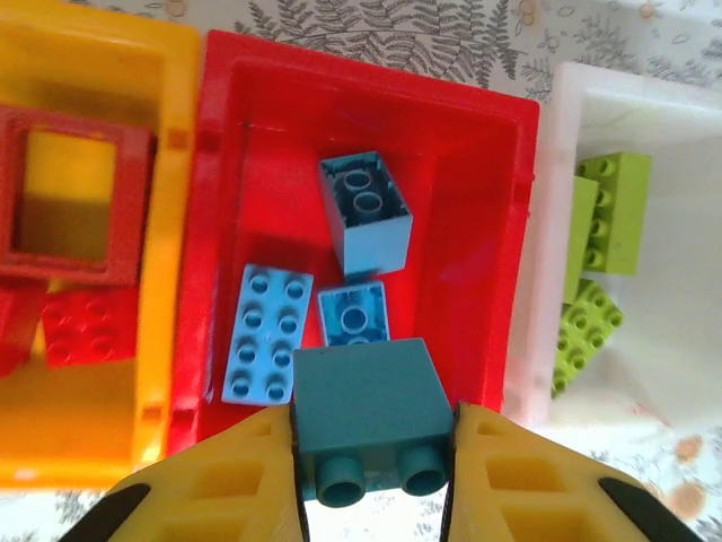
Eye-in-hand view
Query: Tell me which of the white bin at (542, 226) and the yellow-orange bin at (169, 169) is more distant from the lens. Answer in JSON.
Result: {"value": "white bin"}
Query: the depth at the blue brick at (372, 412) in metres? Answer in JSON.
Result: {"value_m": 0.086}
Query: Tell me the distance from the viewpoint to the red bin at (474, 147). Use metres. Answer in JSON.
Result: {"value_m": 0.189}
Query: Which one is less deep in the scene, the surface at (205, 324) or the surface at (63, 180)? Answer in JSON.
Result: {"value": "surface at (205, 324)"}
